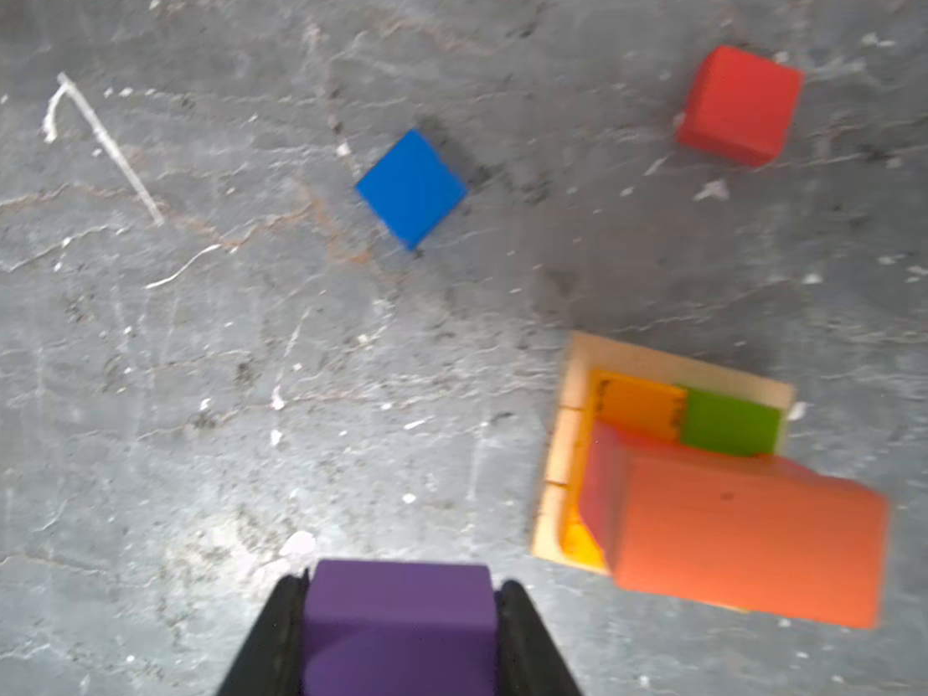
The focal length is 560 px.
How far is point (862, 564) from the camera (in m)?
0.13
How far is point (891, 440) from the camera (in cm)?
20.2
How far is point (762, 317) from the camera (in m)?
0.20
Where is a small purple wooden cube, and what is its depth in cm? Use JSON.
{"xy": [397, 620], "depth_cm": 8.5}
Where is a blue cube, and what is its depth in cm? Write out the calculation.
Pixel: (414, 190)
Edge pixels: (382, 159), (442, 218)
Apparent size = √((442 - 382)² + (218 - 159)²) = 84 px
Physical size ≈ 2.9 cm
Depth = focal length · physical size / apparent size = 560 · 2.9 / 84 = 19.3 cm
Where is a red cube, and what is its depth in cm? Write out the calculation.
Pixel: (743, 96)
Edge pixels: (691, 90), (790, 123)
Apparent size = √((790 - 691)² + (123 - 90)²) = 104 px
Physical size ≈ 3.4 cm
Depth = focal length · physical size / apparent size = 560 · 3.4 / 104 = 18.3 cm
